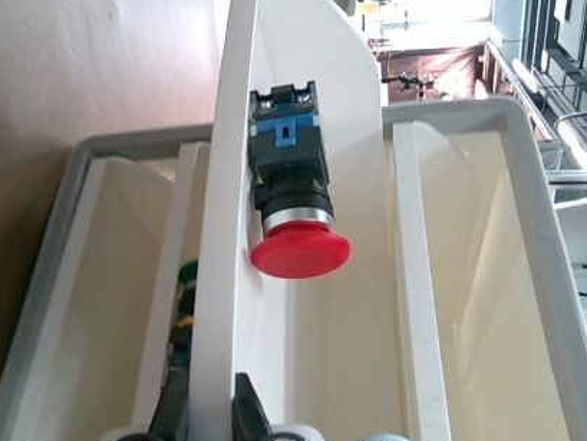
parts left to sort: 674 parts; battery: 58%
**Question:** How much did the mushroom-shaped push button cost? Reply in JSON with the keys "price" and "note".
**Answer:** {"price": null, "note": "I can't tell what the button cost from the photo."}

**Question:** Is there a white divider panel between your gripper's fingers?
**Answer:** Yes, a white panel runs between my gripper's fingers.

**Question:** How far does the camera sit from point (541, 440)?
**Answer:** Approximately 25.0 cm.

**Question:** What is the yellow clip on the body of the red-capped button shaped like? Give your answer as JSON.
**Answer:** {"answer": "The clip on the body of the red-capped button is blue, not yellow, and it looks roughly rectangular."}

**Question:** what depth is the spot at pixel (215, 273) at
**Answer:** 16.6 cm.

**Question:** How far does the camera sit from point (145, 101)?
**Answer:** Roughly 48.1 cm from the viewpoint.

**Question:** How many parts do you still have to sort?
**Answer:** 674 parts

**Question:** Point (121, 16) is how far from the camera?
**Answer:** Approximately 43.3 cm.

